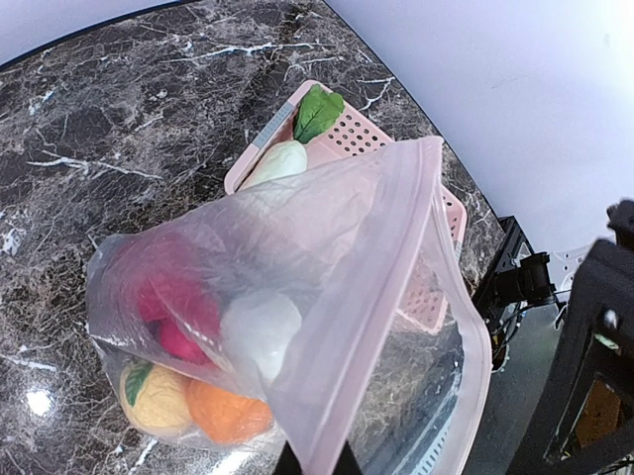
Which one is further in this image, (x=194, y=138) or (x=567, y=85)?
(x=567, y=85)

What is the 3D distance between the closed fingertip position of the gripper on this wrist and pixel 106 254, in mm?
301

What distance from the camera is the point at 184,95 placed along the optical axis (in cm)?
40.7

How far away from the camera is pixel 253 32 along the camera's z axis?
49.8 centimetres

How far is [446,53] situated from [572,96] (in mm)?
267

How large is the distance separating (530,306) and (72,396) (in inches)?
29.72

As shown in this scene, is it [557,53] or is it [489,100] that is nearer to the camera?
[557,53]

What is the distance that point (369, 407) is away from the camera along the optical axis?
39.6 cm

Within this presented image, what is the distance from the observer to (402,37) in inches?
24.15

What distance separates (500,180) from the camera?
0.675m

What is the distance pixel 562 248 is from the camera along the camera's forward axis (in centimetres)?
65.6

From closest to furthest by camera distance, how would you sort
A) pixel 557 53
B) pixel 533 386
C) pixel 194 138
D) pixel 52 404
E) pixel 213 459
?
pixel 52 404, pixel 213 459, pixel 194 138, pixel 557 53, pixel 533 386

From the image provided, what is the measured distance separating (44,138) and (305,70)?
0.410 metres

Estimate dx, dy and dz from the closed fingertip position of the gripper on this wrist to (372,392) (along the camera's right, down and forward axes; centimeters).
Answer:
(8.1, 14.4, 31.1)

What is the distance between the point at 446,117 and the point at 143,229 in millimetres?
638

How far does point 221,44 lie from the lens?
1.511ft

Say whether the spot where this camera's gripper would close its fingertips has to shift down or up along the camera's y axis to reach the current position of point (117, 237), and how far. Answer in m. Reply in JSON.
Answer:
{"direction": "up", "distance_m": 0.055}

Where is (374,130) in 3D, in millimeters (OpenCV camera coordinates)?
(87, -143, 426)

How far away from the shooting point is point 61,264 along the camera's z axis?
0.287 meters

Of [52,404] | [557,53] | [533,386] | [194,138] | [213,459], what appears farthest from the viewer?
[533,386]

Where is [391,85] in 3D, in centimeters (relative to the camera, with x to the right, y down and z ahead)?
(16.7, -30.9, 62.3)

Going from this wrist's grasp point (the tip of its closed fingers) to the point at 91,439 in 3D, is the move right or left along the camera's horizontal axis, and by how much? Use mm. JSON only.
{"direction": "left", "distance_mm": 218}

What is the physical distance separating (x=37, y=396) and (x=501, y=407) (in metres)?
0.699

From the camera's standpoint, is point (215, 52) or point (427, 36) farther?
point (427, 36)

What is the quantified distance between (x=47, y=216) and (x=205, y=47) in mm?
334

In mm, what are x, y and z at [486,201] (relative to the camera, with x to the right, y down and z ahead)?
(402, -85, 693)

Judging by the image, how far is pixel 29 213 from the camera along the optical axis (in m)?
0.281
